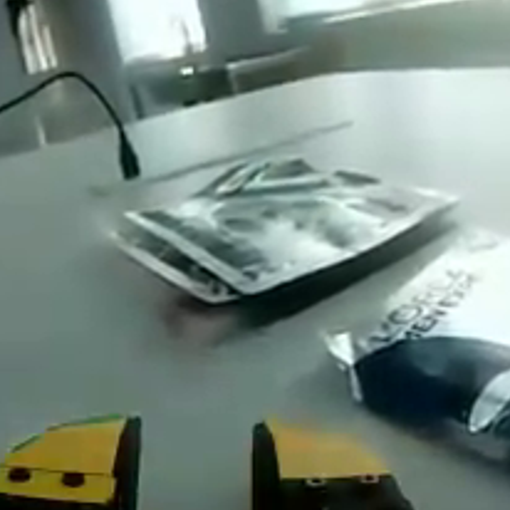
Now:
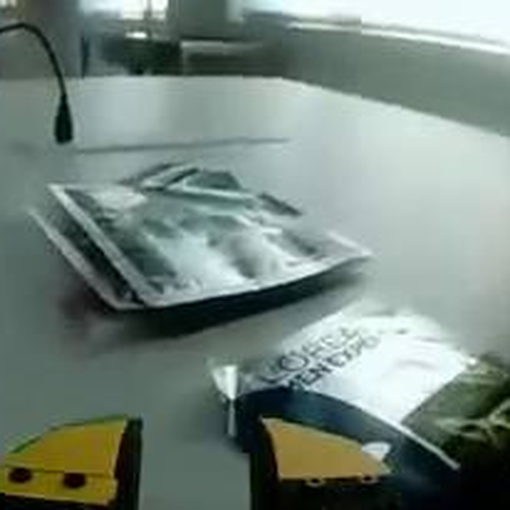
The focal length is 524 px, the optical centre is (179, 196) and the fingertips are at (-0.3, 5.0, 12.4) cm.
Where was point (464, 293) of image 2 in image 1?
out of view
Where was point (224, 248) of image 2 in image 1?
[311, 227]
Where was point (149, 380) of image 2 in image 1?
[263, 361]
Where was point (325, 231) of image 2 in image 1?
[407, 188]
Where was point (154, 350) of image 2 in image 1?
[264, 333]
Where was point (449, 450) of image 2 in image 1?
out of view
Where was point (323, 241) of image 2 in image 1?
[407, 197]
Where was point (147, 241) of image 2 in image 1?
[232, 237]
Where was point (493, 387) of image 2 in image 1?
out of view
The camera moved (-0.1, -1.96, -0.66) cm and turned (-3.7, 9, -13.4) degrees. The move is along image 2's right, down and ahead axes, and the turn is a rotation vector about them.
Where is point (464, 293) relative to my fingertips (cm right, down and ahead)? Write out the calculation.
Match in image 1: out of view, so can't triangulate
Depth: about 25.6 cm
Right of the camera: about 15.7 cm
Down from the camera: about 5.4 cm
Offset = (right, down, depth) - fingertips = (15.7, 5.4, 25.6) - (-0.3, 5.0, 12.4) = (16.0, 0.4, 13.2) cm
Is that point where the fingertips would close? no
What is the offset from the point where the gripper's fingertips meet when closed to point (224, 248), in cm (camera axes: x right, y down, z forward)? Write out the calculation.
Match in image 1: (311, 227)
Lens distortion: small
With the camera's turn undone = (311, 227) rotated by (3.7, -9, 13.4) degrees = (220, 212)
Parallax in y = 212 - 248 = -36 px
Pixels from centre = 212 - 196 = 16 px
Depth = (focal length * move down - pixels from centre * move ahead) / parallax = (524 * (-1.96) - 16 * (-0.66)) / (-36) = (-1027.04 - (-10.56)) / (-36) = -1016.48 / (-36) = 28.2 cm
Right of the camera = (x - centre x) * depth / focal length = (224 - 179) * 28.2 / 524 = 2.4 cm
Down from the camera = (y - centre y) * depth / focal length = (248 - 196) * 28.2 / 524 = 2.8 cm
Offset = (right, down, depth) - fingertips = (2.4, 2.8, 28.2) - (-0.3, 5.0, 12.4) = (2.7, -2.2, 15.8) cm
Is that point where the fingertips would close? no
